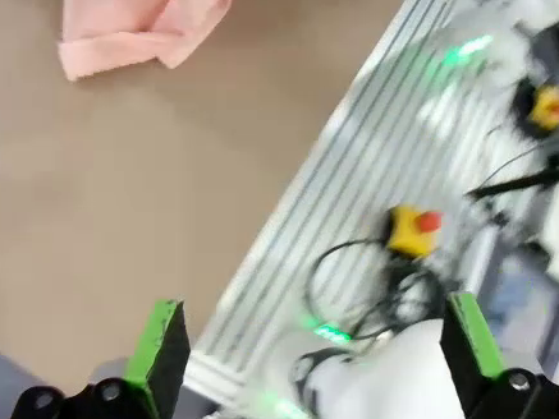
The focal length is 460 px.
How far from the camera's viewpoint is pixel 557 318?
0.909 m

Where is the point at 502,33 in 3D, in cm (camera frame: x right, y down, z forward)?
(46.0, -36.3, 83.8)

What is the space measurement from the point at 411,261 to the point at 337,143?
0.846 ft

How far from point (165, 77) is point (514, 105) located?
82.1 cm

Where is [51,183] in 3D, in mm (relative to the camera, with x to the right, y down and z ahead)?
(-291, -29, 545)

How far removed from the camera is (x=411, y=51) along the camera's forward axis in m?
0.916

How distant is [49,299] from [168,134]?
0.873 ft

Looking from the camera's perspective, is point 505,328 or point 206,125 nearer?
point 206,125

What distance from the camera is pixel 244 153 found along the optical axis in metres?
0.632

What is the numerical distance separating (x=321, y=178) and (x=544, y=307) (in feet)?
1.912

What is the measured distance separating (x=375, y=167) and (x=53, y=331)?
61.8 centimetres

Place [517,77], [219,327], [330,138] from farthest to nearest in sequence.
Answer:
[517,77] > [330,138] > [219,327]

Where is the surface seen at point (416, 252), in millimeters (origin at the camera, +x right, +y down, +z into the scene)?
(242, 78, 798)

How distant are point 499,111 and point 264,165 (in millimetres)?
653

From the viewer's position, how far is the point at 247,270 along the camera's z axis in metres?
0.762

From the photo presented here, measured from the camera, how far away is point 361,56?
2.326 ft

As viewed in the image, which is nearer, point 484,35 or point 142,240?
point 142,240

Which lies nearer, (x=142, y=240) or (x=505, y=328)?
(x=142, y=240)

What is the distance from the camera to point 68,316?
540mm

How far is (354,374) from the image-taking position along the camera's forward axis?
1.771 feet

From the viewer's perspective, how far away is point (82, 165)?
22.05 inches

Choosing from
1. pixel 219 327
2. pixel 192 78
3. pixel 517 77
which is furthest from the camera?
pixel 517 77

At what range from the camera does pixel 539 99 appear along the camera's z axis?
0.967 metres
